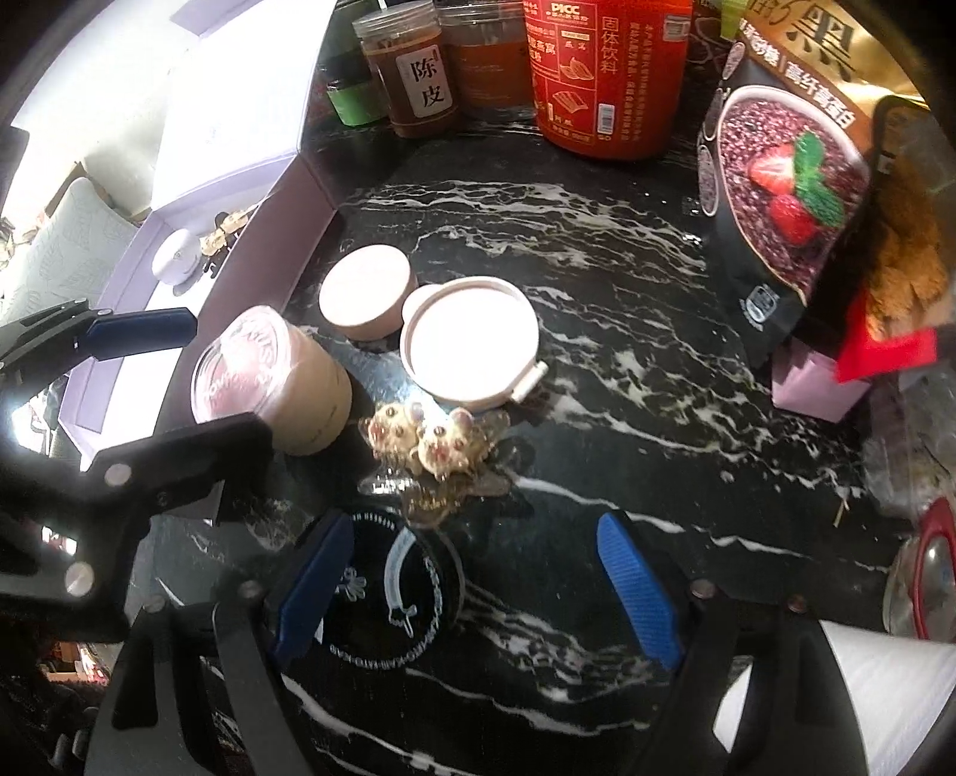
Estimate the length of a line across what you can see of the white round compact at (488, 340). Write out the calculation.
True size ≈ 5.8 cm
Edges: (402, 360), (538, 329)
Apparent size = √((538 − 402)² + (360 − 329)²) = 139 px
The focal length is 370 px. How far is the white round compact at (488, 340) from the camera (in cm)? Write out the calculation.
Distance from the camera = focal length × true size ÷ apparent size = 370 × 5.8 ÷ 139 = 15.4 cm
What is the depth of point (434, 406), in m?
0.166
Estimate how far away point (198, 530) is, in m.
0.171
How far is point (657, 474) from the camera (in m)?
0.142
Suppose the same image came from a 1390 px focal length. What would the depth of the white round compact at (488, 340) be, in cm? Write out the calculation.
Distance from the camera = focal length × true size ÷ apparent size = 1390 × 5.8 ÷ 139 = 58.0 cm
